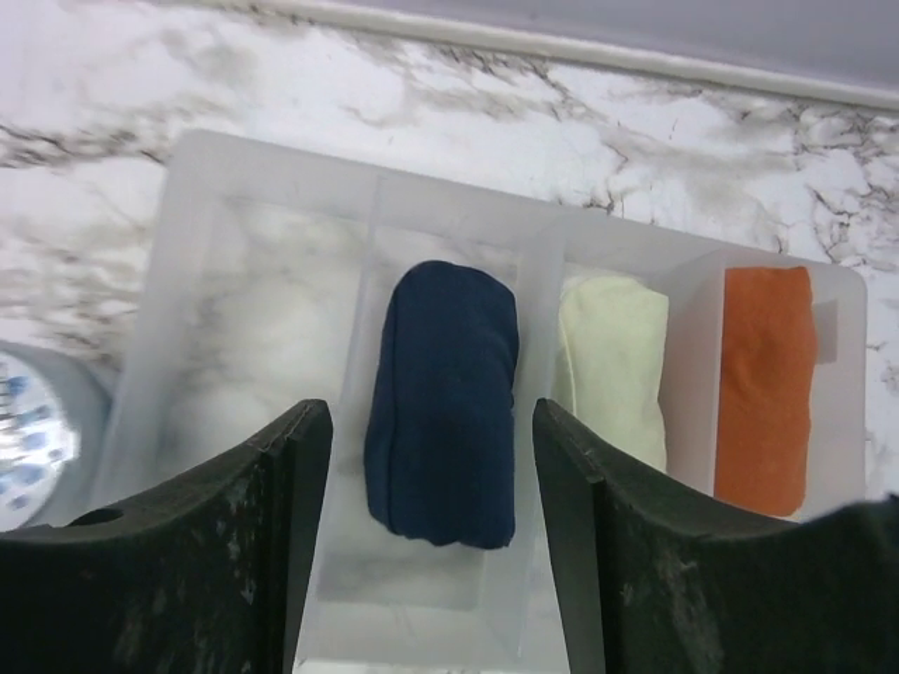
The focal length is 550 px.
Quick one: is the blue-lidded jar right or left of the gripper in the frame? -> left
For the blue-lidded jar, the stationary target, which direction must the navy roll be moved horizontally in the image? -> left
